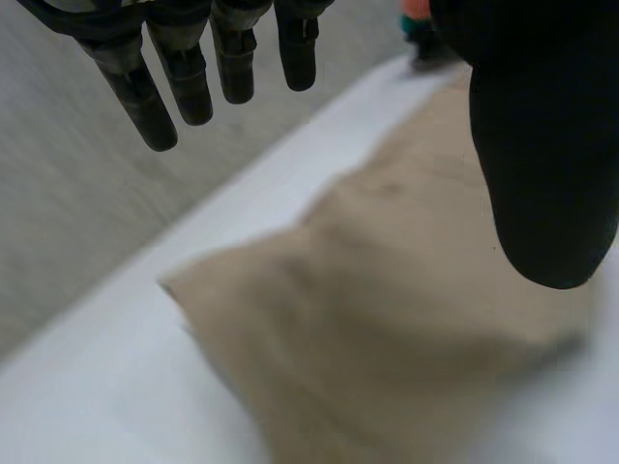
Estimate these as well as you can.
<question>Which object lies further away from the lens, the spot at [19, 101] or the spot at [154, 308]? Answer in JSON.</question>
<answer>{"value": "spot at [19, 101]"}</answer>
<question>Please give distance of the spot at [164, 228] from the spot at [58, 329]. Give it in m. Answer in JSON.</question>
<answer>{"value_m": 0.22}</answer>
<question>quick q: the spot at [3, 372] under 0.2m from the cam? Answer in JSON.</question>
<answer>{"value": false}</answer>
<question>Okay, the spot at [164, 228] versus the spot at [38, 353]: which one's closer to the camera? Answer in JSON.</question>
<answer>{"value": "spot at [38, 353]"}</answer>
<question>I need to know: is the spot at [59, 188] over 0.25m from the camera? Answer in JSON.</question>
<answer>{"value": true}</answer>
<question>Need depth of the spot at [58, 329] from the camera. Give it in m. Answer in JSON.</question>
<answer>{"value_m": 0.54}</answer>
